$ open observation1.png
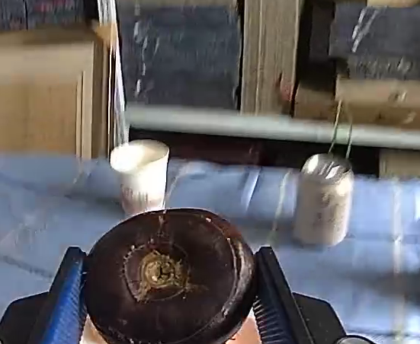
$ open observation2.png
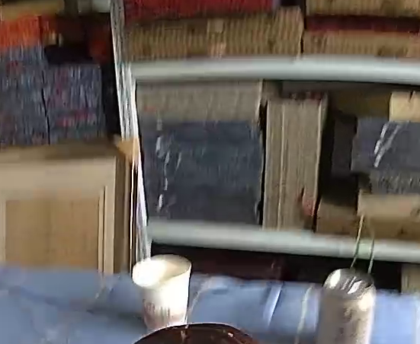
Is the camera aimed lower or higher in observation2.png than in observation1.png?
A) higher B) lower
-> A) higher
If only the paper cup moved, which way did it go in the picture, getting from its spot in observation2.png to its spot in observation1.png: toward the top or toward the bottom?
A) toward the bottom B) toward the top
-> B) toward the top
